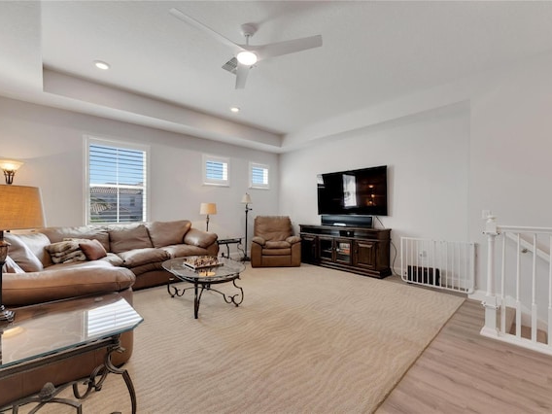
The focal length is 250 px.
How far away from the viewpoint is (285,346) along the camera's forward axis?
2158 mm

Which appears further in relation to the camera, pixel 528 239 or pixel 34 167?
pixel 34 167

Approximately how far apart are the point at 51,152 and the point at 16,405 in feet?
12.7

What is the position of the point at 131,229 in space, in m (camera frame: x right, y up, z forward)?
(-2.40, -0.38, 4.23)

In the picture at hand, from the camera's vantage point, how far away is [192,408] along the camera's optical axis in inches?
59.2

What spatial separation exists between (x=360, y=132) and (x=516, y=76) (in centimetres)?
239

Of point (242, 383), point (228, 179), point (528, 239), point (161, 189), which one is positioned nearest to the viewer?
point (242, 383)

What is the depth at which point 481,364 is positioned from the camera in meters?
1.88

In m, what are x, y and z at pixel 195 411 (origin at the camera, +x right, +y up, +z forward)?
(-0.47, -1.21, 1.48)

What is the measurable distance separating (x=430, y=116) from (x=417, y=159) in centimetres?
72

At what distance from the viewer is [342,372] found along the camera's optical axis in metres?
1.81

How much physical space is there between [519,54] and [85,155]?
20.1ft

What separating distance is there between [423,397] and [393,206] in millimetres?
3492

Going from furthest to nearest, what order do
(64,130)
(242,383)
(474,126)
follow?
(64,130), (474,126), (242,383)

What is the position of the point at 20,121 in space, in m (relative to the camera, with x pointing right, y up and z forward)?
(-3.63, 1.21, 3.67)

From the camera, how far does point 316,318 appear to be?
2.70m

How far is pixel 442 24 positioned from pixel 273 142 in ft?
13.0

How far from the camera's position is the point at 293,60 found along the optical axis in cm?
301

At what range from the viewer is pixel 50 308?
155 cm

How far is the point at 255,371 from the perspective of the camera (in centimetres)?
183

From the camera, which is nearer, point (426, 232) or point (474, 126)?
point (474, 126)

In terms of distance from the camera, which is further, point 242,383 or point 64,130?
point 64,130

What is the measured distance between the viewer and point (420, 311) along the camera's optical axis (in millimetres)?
2850
